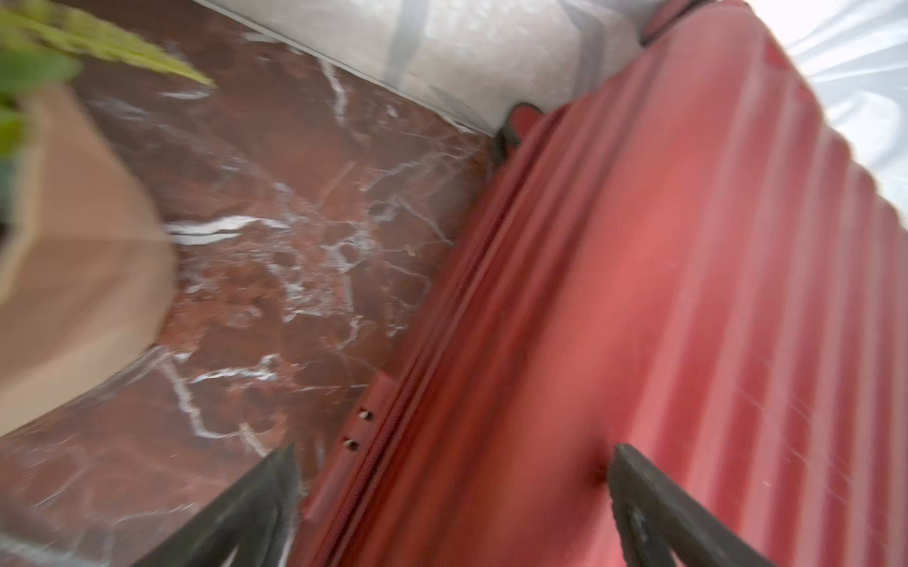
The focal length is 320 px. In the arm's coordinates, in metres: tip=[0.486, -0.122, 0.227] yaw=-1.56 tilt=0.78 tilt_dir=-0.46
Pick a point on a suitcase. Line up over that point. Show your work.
Suitcase: at (667, 304)
Going straight down, the gripper lands at: (355, 389)
Offset right in the image ≈ 0.085 m
Offset up in the image ≈ 0.047 m
Image right, in the arm's axes = (cos(yaw), sin(yaw)) = (cos(-1.56), sin(-1.56)) = (0.011, -1.000)
Image up, in the arm's axes = (-sin(yaw), cos(yaw)) = (1.000, 0.011)
Move = offset right · image right + offset up · image up = 0.085 · (0.011, -1.000) + 0.047 · (1.000, 0.011) = (0.048, -0.084) m
New position = tip + move = (0.486, -0.122) + (0.048, -0.084) = (0.534, -0.206) m
Distance to move = √(0.048² + (-0.084)²) = 0.097 m
Lined up before the move (within 0.02 m)? 0.097 ≥ 0.02, so no
